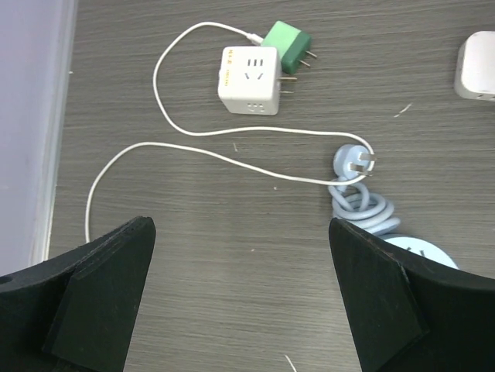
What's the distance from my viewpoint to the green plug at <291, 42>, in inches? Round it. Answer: ~13 inches
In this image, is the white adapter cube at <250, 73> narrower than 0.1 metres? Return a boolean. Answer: True
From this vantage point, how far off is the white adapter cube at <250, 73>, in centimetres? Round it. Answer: ~30 centimetres
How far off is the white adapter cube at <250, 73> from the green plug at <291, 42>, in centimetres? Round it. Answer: ~7 centimetres
